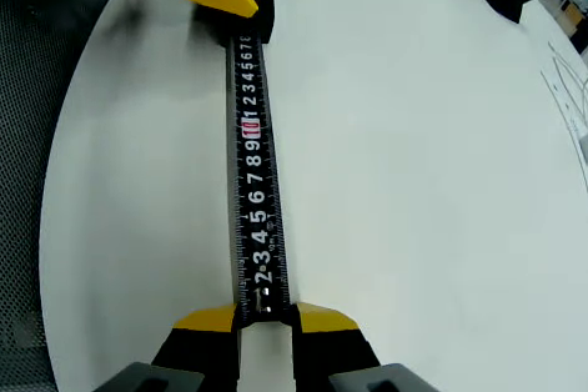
distance camera to the black tape measure at (261, 264)	119mm
object width the black tape measure at (261, 264)	23mm
